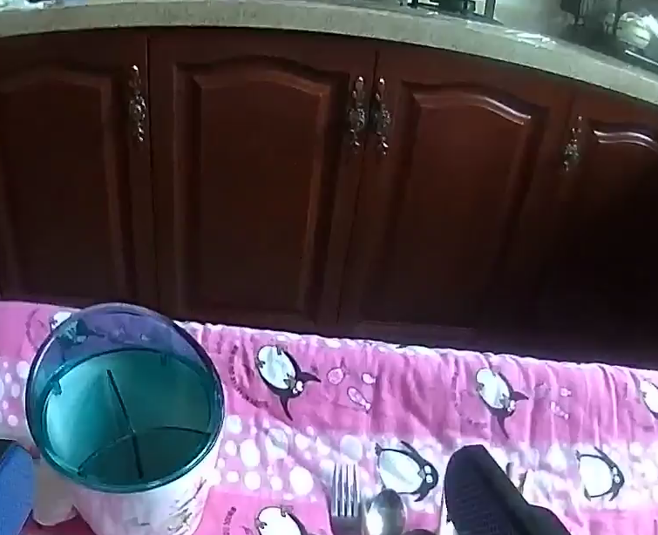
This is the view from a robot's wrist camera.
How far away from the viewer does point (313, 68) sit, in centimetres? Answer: Looks like 90.7 cm.
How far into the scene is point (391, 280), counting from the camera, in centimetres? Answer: It's roughly 116.7 cm from the lens.
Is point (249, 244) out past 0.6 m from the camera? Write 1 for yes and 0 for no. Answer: 1
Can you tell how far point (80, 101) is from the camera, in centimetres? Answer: Estimated at 89.7 cm.
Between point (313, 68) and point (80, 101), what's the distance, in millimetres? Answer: approx 435 mm
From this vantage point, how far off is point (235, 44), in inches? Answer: Depth: 34.4 in.
